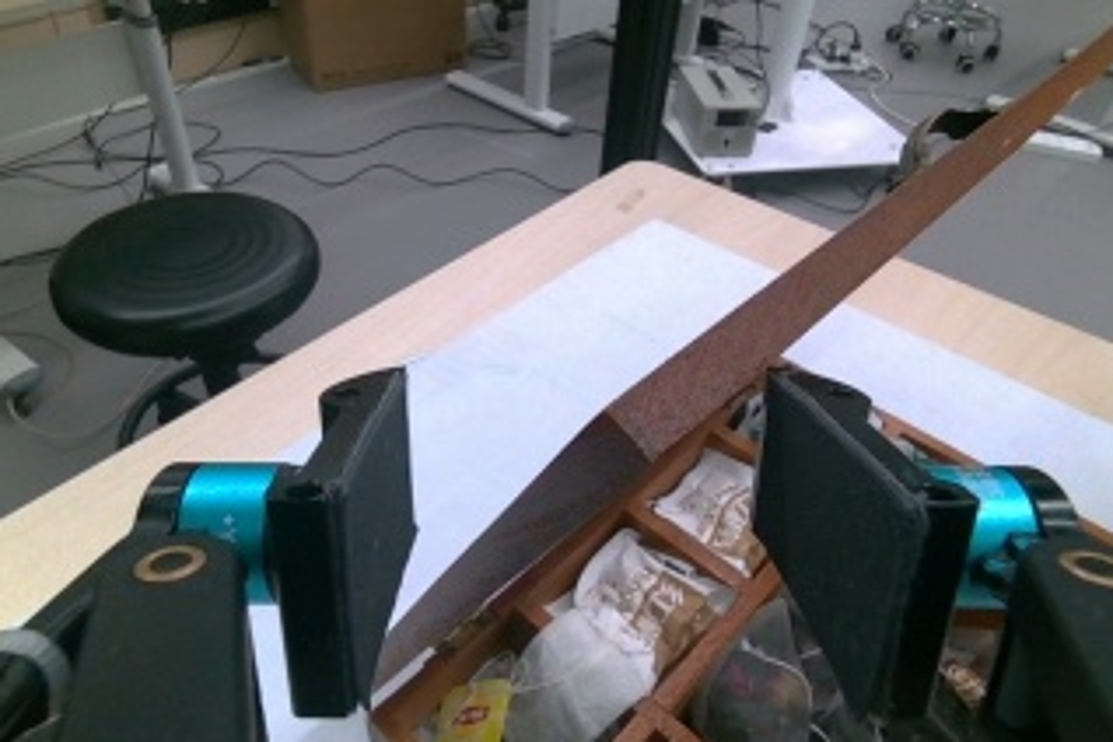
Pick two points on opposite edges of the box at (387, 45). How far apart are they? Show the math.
Physical size ~ 54.7 cm
Edges: (288, 45), (463, 45)
Size in the image = 463 - 288 = 175 px
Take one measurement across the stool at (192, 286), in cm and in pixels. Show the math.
Physical size ~ 28.3 cm
Edges: (94, 342), (301, 225)
Size in the image = sqrt((301 - 94)**2 + (342 - 225)**2) = 238 px
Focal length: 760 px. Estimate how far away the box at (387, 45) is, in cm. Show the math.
Distance from the camera = focal length * physical size / size in the image = 760 * 54.7 / 175 = 237.6 cm
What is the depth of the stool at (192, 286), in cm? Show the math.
Distance from the camera = focal length * physical size / size in the image = 760 * 28.3 / 238 = 90.4 cm
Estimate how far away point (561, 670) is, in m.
0.252
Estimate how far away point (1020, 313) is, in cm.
52.4
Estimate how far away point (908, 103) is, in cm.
237.7
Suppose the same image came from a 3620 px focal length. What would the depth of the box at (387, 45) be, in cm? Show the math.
Distance from the camera = focal length * physical size / size in the image = 3620 * 54.7 / 175 = 1131.5 cm
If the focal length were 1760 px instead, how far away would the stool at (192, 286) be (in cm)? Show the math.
Distance from the camera = focal length * physical size / size in the image = 1760 * 28.3 / 238 = 209.3 cm
